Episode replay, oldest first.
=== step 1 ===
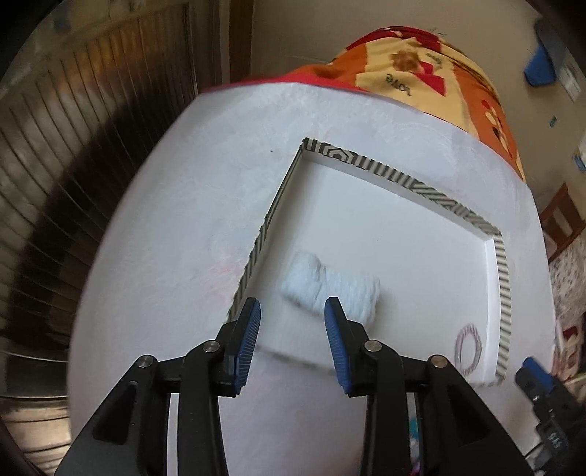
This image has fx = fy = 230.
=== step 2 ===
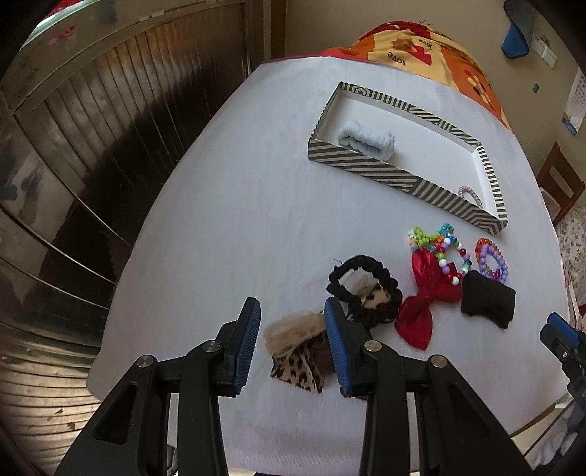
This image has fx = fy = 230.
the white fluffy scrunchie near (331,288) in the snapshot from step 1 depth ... 16.9 centimeters.
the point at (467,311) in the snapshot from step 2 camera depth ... 19.6 centimeters.
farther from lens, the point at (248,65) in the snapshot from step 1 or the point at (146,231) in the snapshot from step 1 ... The point at (248,65) in the snapshot from step 1.
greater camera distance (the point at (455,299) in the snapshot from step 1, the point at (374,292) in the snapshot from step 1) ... The point at (455,299) in the snapshot from step 1.
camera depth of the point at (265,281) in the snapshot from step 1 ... 20.1 centimeters.
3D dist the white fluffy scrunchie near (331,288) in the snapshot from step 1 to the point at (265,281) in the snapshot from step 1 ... 6.4 centimeters.
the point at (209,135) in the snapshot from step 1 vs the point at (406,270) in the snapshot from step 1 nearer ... The point at (406,270) in the snapshot from step 1.
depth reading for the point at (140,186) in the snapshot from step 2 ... 33.2 centimeters.
